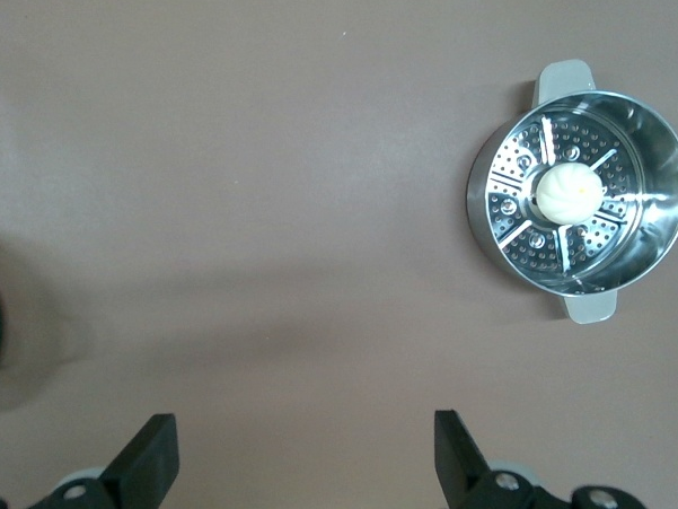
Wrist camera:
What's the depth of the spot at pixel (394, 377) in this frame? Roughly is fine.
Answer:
61 cm.
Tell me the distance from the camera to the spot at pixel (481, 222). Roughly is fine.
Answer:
It's roughly 54 cm from the lens.
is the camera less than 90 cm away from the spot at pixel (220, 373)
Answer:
yes
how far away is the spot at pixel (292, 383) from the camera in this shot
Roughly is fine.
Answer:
I'd estimate 62 cm.
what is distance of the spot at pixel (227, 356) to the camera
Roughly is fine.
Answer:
Looks like 61 cm.
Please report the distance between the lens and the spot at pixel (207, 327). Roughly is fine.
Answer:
I'd estimate 61 cm.
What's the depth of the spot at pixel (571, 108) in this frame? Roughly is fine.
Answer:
The depth is 54 cm.
